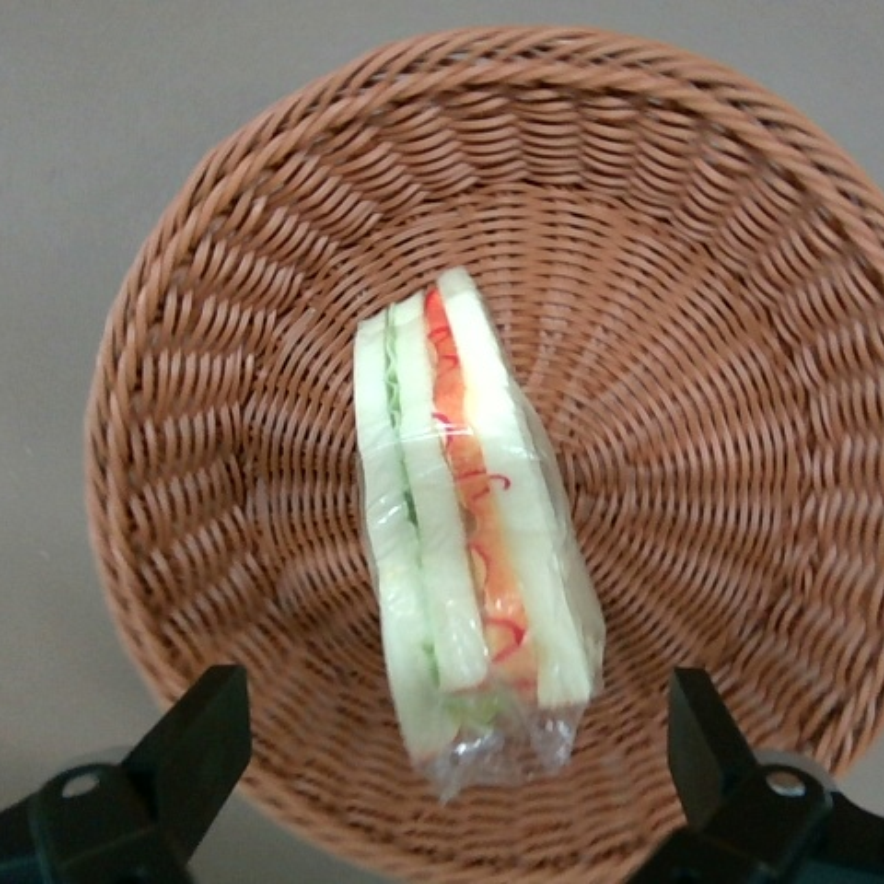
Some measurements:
Prompt: Moving the sandwich @ (x=466, y=516) toward the basket @ (x=752, y=369): up or down, as seen in the picture?
A: down
B: up
Response: B

Prompt: in this photo, which way does the sandwich @ (x=466, y=516) have to slide to end up at the basket @ (x=752, y=369): right or left?
A: left
B: right
Response: B

Prompt: moving the gripper 1.4 cm forward: do the fingertips end up past the sandwich @ (x=466, y=516)?
A: Yes
B: No
Response: B

